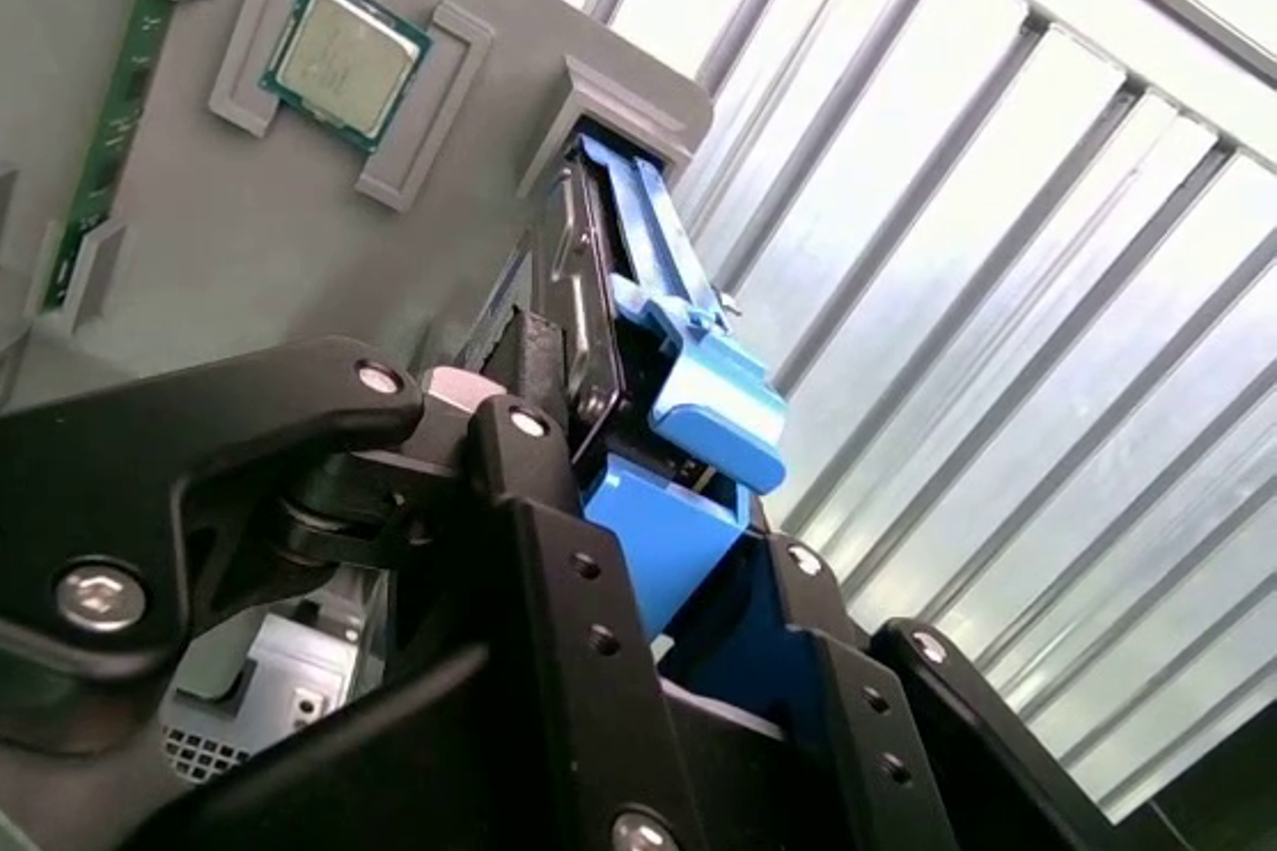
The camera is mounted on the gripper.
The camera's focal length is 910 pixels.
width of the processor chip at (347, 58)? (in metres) Close to 0.036 m.
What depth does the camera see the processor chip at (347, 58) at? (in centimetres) Maybe 25.7 cm.
